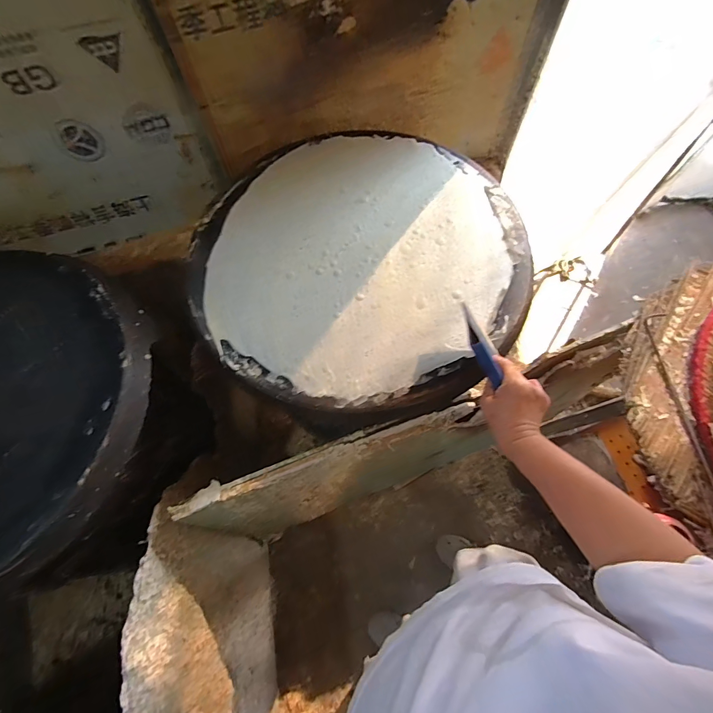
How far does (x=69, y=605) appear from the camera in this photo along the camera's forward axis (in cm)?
110.9

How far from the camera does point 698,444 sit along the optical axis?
56.9cm

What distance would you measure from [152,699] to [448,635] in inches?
18.88

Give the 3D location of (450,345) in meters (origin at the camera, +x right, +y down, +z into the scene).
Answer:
(0.151, -0.018, 0.584)

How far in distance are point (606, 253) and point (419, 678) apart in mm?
1642

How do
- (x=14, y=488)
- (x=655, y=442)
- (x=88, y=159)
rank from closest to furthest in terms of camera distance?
(x=14, y=488) < (x=655, y=442) < (x=88, y=159)

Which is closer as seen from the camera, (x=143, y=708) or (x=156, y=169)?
(x=143, y=708)

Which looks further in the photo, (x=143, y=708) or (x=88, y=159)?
(x=88, y=159)

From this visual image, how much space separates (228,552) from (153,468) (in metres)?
0.291

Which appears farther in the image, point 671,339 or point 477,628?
point 671,339

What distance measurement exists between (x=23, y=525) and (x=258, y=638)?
0.643m

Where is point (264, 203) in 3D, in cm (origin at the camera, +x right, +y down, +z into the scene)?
(-18.0, -29.9, 71.4)

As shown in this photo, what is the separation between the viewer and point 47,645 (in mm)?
1036

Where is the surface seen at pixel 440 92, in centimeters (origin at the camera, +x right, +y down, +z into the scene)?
(20.3, -63.7, 88.3)

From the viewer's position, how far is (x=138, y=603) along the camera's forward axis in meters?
0.552

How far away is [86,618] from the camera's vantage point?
1015 mm

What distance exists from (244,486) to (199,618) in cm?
29.4

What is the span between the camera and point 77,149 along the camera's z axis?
2.509 feet

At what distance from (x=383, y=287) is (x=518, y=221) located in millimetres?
289

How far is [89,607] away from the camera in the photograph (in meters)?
1.022

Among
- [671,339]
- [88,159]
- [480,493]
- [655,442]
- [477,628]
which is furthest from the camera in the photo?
[480,493]

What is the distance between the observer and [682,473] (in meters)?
0.557

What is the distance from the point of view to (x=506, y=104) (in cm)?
94.5
